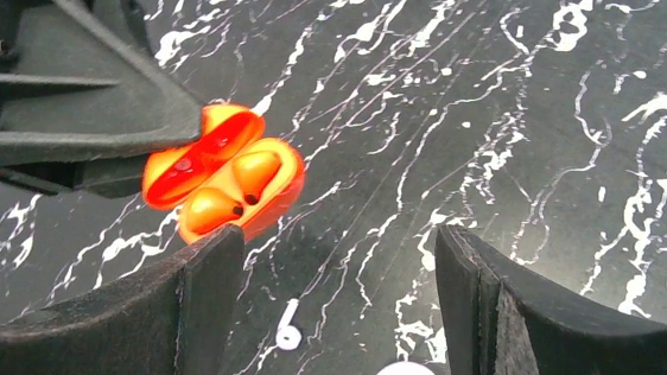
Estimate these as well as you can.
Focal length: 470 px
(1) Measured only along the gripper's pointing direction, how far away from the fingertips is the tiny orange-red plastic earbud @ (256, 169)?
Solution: Approx. 0.021 metres
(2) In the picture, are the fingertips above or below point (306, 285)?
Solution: Above
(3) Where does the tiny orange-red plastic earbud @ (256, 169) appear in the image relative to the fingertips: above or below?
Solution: Above
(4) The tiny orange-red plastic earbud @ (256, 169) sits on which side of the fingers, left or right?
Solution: Left
